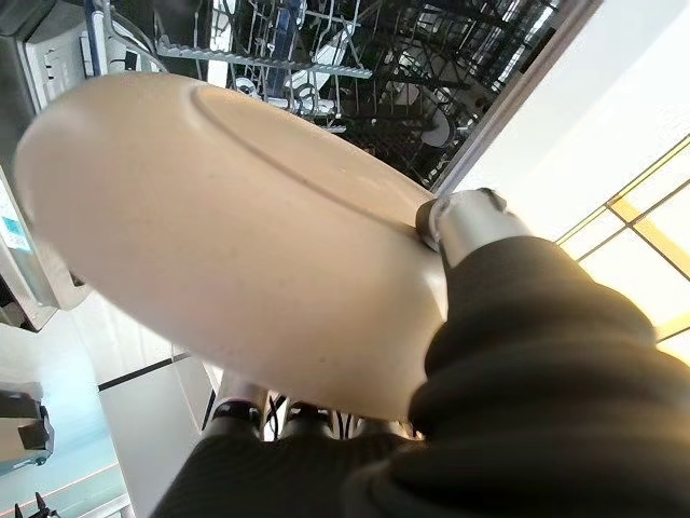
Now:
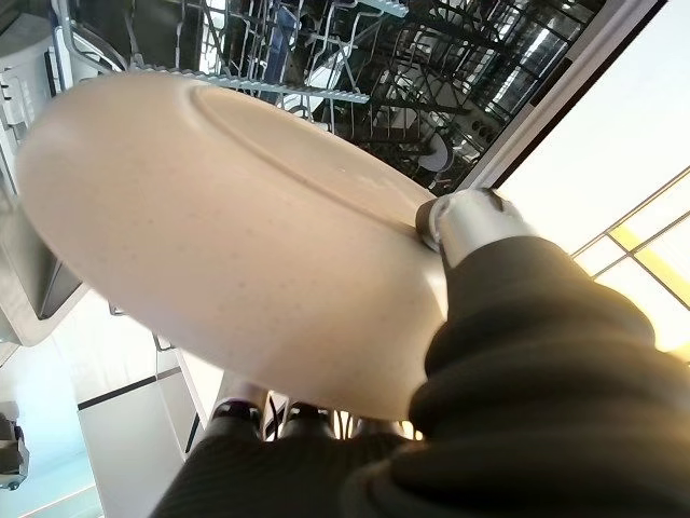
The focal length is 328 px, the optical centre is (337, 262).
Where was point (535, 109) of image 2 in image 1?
[523, 76]
